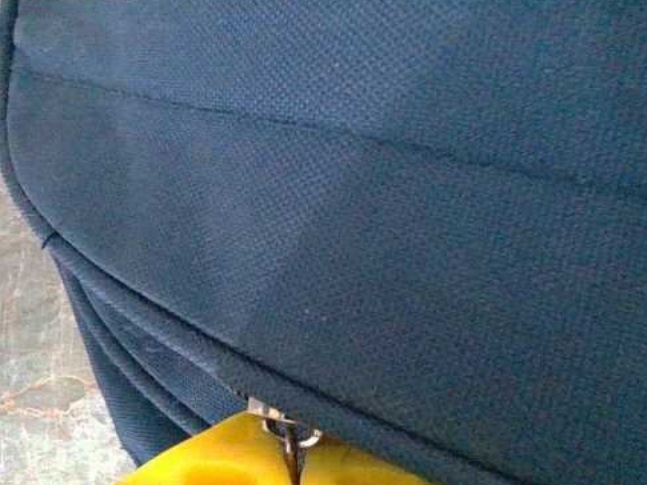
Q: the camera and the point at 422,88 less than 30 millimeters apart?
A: No
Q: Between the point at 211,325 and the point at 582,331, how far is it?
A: Approximately 52 millimeters
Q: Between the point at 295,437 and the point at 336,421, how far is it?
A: Approximately 10 millimeters
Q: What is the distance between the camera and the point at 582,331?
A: Approximately 63 millimeters
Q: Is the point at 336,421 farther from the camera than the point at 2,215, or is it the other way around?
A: The point at 2,215
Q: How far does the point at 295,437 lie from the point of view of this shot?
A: Approximately 77 millimeters
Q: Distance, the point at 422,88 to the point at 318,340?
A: Approximately 38 millimeters
